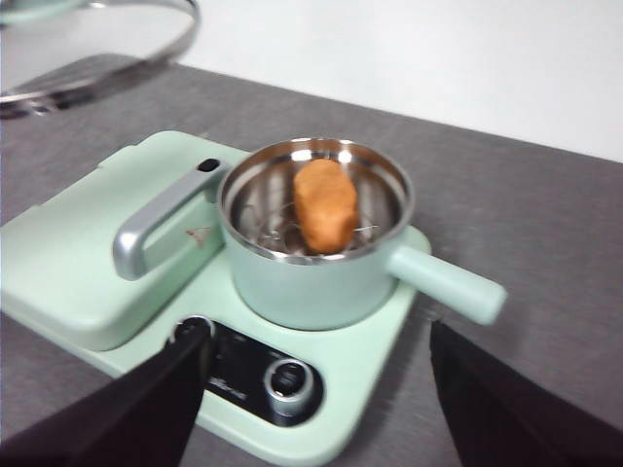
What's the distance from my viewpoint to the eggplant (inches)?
I'd need a view that shows the eggplant, and this one doesn't.
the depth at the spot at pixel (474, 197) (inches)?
22.4 inches
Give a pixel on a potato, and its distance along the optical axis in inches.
(326, 204), 13.6 inches
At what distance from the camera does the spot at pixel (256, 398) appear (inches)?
12.3 inches
